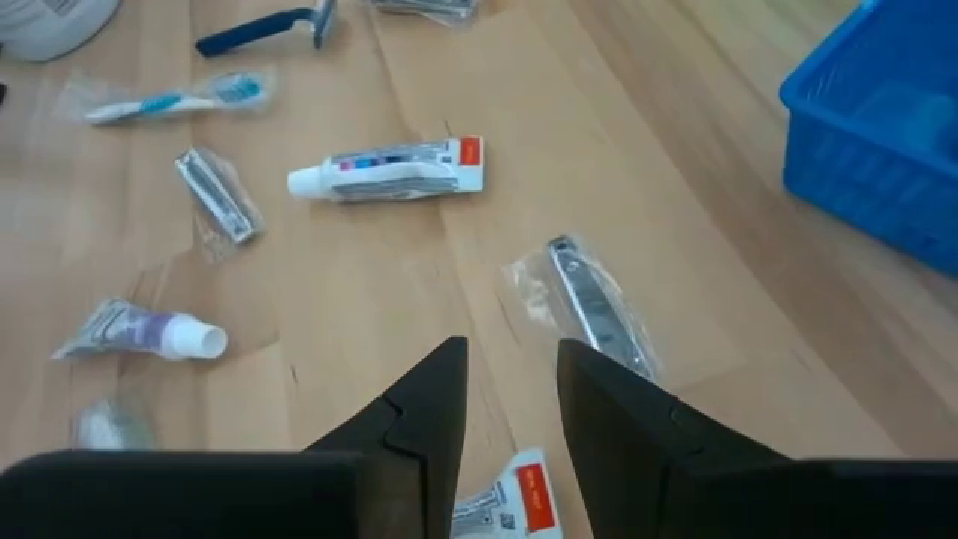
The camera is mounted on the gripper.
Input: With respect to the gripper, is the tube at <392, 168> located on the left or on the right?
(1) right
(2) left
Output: 2
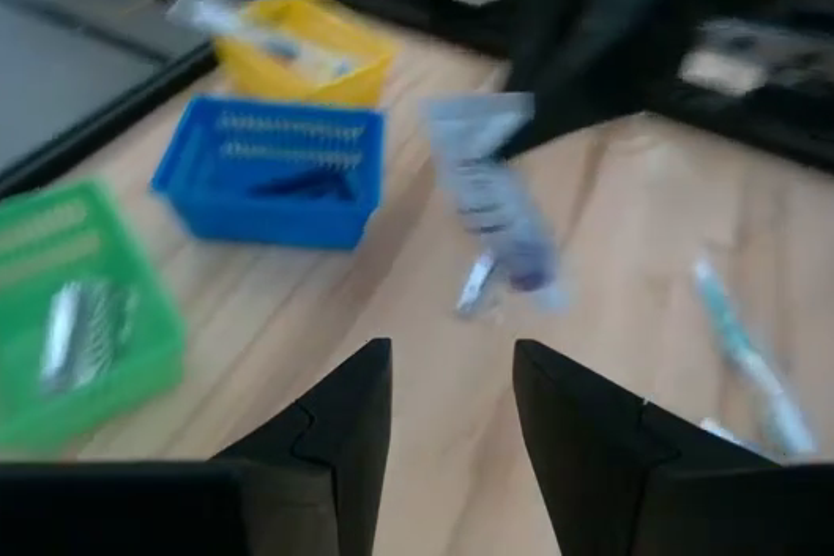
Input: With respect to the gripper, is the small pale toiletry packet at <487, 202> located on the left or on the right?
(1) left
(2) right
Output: 2
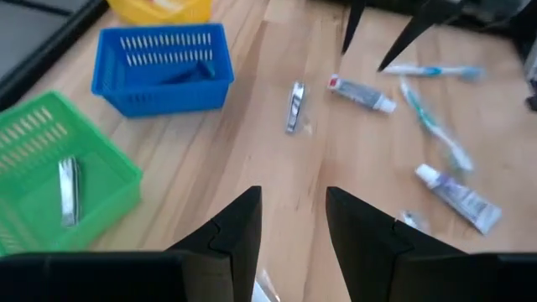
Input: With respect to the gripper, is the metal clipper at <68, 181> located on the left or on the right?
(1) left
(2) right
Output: 1
